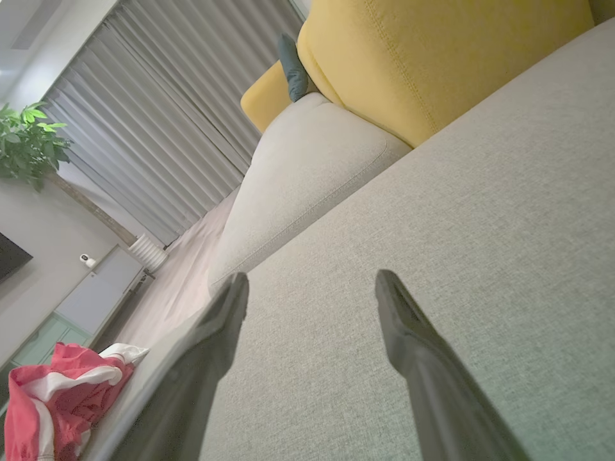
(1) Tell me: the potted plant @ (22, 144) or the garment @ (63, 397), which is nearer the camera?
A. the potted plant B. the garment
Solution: B.
